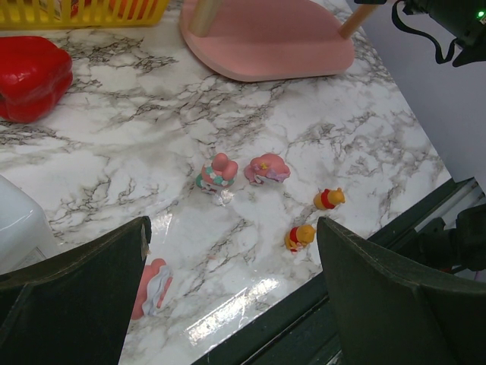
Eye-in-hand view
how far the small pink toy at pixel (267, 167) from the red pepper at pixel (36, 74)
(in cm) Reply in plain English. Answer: Around 26.9 cm.
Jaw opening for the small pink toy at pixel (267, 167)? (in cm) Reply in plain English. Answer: 3.6 cm wide.
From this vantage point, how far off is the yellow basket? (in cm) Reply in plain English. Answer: It's roughly 33.5 cm from the lens.
